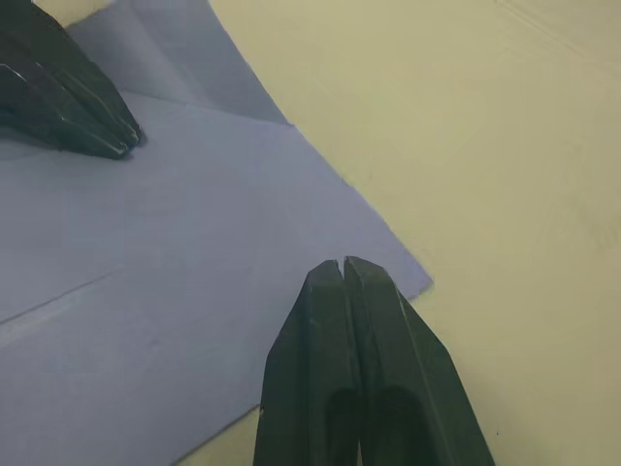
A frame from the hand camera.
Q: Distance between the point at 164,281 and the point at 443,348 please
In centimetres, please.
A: I get 7.1 cm.
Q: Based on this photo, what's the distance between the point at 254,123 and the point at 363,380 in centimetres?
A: ~10.7 cm
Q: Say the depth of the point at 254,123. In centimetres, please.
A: That's 14.1 cm.
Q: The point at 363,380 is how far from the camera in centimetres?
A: Roughly 6.1 cm.
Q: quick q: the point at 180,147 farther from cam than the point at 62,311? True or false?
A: True.
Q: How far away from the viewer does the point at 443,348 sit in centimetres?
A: 6.8 cm or so.
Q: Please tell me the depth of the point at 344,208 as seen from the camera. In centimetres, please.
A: The depth is 12.0 cm.
